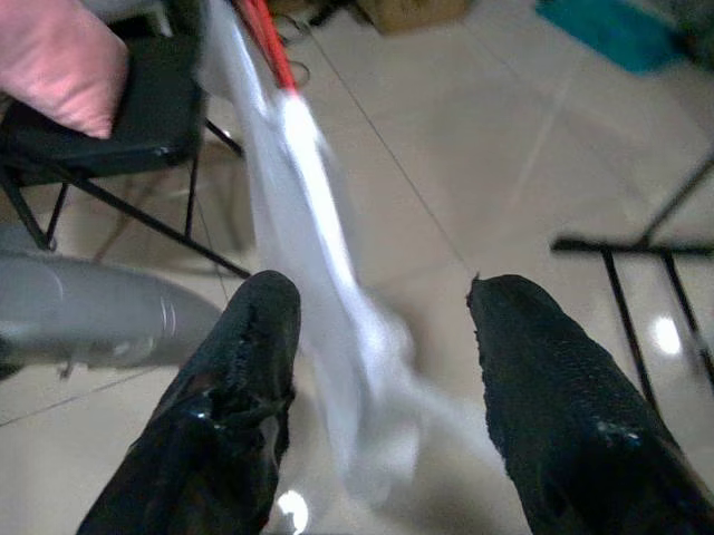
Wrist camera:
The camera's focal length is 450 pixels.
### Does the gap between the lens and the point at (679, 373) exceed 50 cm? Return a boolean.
true

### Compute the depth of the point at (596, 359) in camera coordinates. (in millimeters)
67 mm.

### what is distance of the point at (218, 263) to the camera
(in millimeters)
Close to 1011 mm.

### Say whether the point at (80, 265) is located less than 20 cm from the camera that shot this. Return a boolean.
false

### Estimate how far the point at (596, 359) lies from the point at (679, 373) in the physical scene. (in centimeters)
My estimate is 110 cm.

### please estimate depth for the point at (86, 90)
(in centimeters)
The camera is 81 cm from the point at (86, 90).

